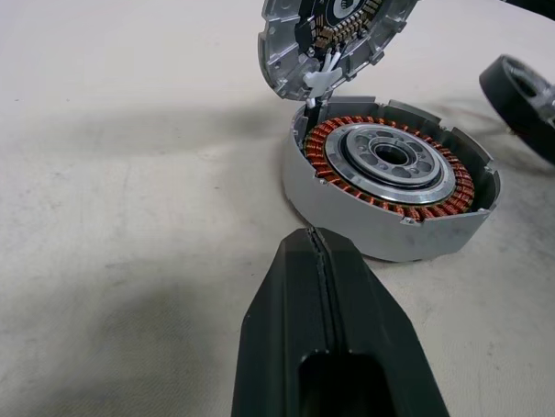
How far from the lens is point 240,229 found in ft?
0.478

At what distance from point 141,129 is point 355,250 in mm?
145

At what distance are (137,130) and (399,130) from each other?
0.434ft

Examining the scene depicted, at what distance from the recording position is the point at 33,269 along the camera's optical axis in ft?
0.389

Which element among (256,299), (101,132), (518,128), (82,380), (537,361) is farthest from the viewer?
(518,128)

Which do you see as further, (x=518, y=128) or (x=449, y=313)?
(x=518, y=128)

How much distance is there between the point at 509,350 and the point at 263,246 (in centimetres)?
9.4

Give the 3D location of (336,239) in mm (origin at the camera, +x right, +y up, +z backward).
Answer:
(14, -7, -86)

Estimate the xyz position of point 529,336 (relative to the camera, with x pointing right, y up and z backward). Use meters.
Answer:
(0.092, -0.047, -0.128)

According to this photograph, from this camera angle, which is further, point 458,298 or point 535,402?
point 458,298

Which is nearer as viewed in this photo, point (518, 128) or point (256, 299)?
point (256, 299)

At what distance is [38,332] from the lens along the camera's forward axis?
0.342 ft

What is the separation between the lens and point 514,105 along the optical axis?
7.89 inches

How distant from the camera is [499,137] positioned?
245mm

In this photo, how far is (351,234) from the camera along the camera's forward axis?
13.5 centimetres

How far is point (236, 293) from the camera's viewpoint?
123 millimetres

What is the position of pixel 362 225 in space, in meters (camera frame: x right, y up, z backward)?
(0.031, -0.006, -0.130)

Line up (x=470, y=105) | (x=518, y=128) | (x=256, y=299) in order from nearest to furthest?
(x=256, y=299) < (x=518, y=128) < (x=470, y=105)

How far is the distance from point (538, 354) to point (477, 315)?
0.073ft

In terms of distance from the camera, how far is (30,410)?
0.297ft

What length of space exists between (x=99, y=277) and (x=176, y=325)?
0.032 m

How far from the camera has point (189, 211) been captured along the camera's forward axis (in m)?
0.148

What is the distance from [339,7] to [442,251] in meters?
0.106
